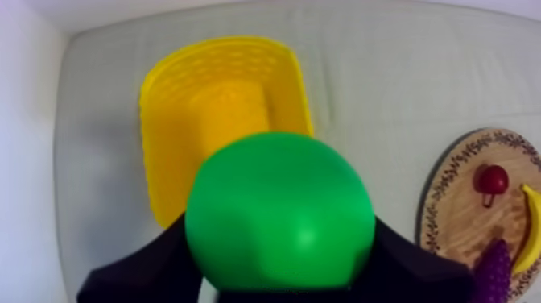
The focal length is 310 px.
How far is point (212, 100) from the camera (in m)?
0.452
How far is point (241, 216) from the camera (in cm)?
8.8
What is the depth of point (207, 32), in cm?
47.8
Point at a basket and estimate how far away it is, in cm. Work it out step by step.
Position in the image: (173, 161)
Opposite edges: (144, 156), (297, 59)
Span in the image = sqrt((297 - 144)^2 + (156 - 59)^2) = 181 px
True span: about 20.5 cm
Depth = focal length * true span / span in the image = 310 * 20.5 / 181 = 35.1 cm
